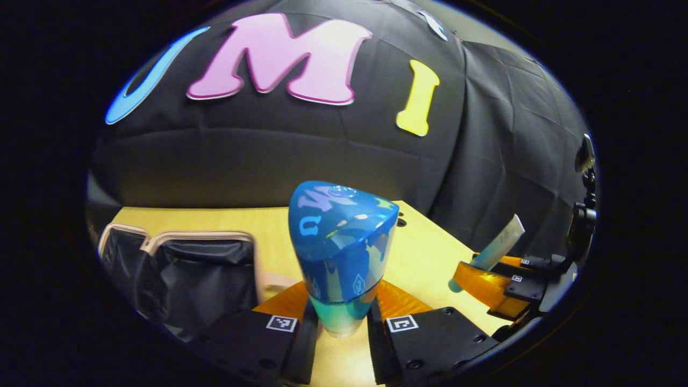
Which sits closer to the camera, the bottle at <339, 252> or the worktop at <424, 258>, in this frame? bottle
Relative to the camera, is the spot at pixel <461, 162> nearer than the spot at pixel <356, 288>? No
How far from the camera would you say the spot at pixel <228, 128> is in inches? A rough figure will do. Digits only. 10
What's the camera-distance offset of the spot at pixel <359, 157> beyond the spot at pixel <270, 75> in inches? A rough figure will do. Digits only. 8
